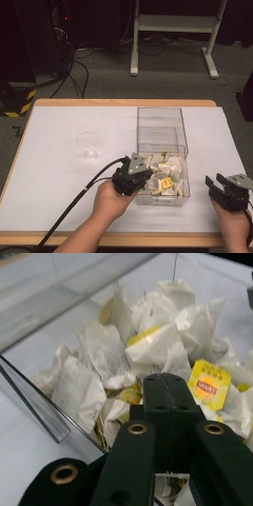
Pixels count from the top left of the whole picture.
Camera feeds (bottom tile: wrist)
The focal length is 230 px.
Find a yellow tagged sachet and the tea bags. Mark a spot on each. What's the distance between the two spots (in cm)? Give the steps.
Yellow tagged sachet: at (208, 384), depth ≈ 15.8 cm
Tea bags: at (153, 352), depth ≈ 15.4 cm
Offset across the image ≈ 4.4 cm
Depth offset = 15.8 − 15.4 = 0.4 cm
Distance = √(offset across the image² + depth offset²) = √(4.4² + 0.4²) = 4.4 cm
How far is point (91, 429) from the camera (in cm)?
14.0
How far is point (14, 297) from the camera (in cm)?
30.6
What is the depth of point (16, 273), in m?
0.302
